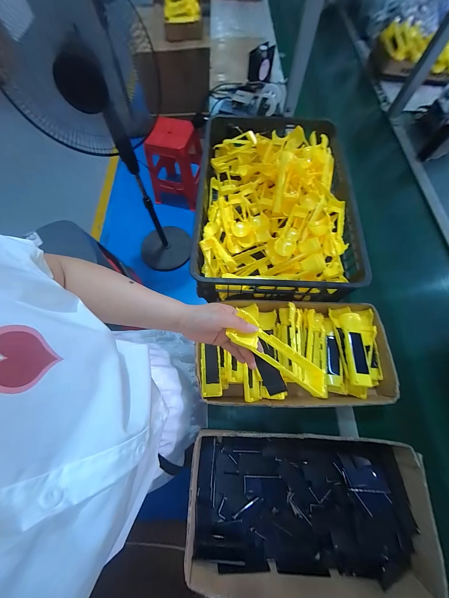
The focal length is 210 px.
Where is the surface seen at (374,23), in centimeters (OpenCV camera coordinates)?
(84.6, -155.7, 120.8)

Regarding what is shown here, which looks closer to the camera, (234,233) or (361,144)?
(234,233)

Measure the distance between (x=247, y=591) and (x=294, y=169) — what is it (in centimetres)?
92.6

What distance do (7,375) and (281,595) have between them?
52.7cm

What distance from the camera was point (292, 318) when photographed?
0.492 m

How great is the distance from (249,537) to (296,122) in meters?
1.080

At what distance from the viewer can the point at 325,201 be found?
614mm

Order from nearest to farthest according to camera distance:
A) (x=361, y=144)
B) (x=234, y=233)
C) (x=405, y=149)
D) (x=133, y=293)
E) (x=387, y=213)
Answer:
(x=133, y=293) → (x=234, y=233) → (x=405, y=149) → (x=387, y=213) → (x=361, y=144)

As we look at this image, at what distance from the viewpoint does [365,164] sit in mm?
1354

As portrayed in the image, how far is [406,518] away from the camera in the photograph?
15.74 inches

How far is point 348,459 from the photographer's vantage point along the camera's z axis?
0.434 m

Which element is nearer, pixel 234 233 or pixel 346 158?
pixel 234 233

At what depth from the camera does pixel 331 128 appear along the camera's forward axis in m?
0.688

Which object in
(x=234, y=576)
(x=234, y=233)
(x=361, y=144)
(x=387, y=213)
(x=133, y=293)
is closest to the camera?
(x=133, y=293)

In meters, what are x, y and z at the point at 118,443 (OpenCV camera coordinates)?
(-0.093, 0.127, 0.189)

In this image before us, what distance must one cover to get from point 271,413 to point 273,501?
0.158m

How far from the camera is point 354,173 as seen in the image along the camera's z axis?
1442 mm

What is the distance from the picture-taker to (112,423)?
194mm

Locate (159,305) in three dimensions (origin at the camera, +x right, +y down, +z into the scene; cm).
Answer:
(-9.8, 0.9, 32.0)

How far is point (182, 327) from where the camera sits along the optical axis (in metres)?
0.319

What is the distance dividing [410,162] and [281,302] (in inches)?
35.93

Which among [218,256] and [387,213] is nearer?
[218,256]

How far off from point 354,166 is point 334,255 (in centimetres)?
130.1
